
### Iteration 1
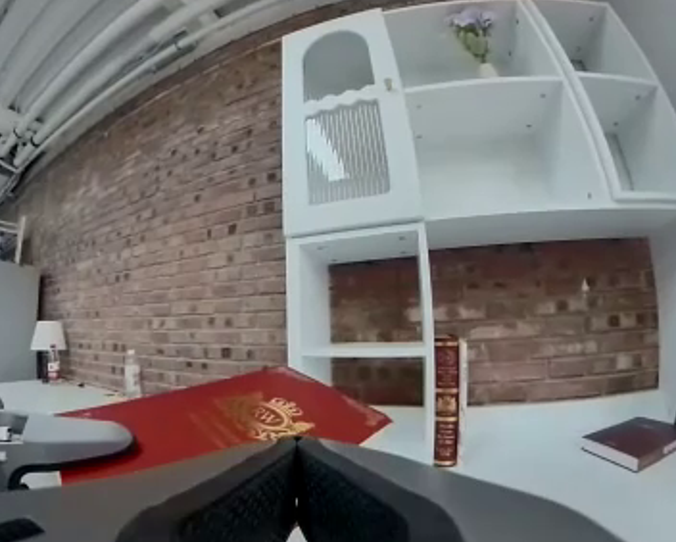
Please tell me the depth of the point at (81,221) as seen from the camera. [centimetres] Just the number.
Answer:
141.2
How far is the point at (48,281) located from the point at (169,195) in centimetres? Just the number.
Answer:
133.6
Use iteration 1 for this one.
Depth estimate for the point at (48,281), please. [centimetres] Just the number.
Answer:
145.5
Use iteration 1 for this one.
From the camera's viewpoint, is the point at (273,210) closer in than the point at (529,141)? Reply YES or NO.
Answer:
NO

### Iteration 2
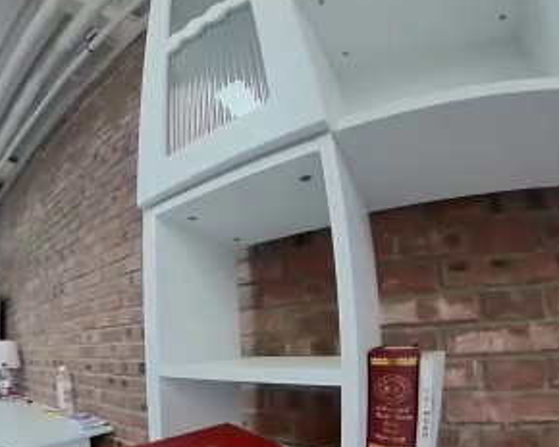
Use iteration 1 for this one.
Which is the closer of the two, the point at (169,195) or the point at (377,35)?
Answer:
point at (377,35)

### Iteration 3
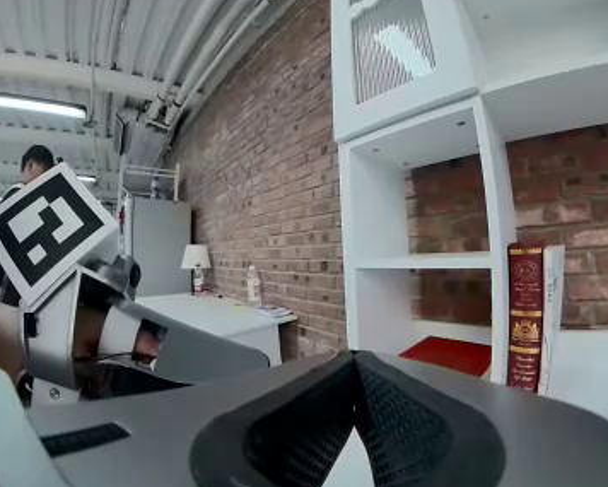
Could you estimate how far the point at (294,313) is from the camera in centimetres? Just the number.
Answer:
118.0
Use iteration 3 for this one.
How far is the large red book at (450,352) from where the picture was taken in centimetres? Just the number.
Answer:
42.5
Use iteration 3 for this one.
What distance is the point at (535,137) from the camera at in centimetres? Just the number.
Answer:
41.9
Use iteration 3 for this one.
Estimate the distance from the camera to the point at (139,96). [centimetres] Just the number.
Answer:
255.2
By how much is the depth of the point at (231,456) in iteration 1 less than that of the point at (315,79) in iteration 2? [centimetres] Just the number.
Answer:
26.0
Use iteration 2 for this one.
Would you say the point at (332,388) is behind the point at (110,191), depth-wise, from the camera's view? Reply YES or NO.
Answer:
NO
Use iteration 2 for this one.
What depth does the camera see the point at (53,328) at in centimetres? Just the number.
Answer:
106.6
